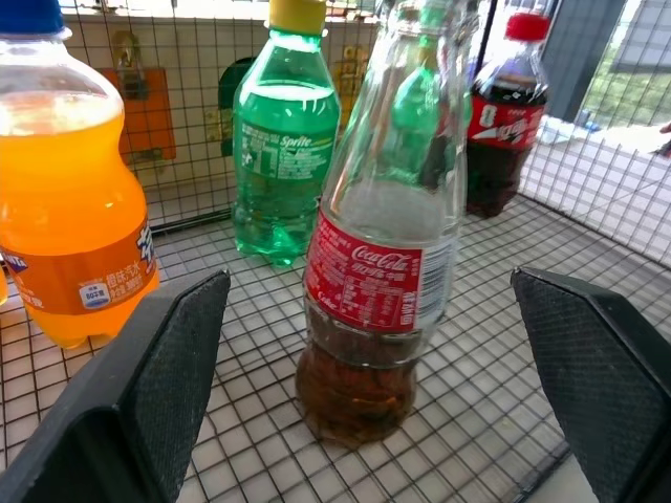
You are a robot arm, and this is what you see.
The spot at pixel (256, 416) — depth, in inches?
Depth: 7.6 inches.
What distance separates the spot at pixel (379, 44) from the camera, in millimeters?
Estimated at 117 millimeters.
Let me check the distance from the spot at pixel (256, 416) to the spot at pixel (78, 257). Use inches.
Close to 4.1 inches.
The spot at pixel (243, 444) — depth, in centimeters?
18.1 centimeters, roughly.
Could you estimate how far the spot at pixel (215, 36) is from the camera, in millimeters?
Approximately 298 millimeters.
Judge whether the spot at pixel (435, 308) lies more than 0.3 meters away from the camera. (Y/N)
N.
